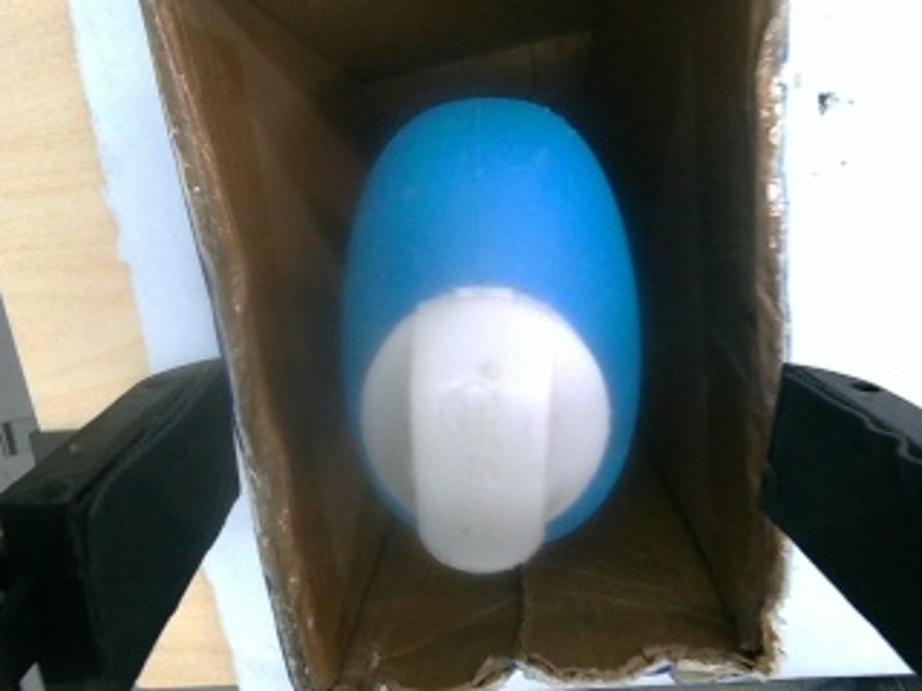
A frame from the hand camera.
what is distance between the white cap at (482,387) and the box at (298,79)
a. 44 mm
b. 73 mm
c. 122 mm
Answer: c
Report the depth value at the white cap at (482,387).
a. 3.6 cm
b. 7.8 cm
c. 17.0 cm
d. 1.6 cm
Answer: b
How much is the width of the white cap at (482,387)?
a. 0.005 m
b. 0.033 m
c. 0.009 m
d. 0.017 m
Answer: b
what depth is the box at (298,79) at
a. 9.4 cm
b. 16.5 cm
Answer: b
